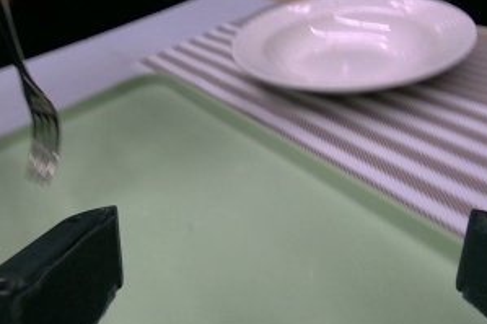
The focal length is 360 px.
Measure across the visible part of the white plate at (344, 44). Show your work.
Physical size: about 19.9 cm
Edge pixels: (233, 44), (473, 44)
Size in the image = 473 - 233 = 240 px
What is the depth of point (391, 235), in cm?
19.4
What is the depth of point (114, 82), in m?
0.393
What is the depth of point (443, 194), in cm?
21.3
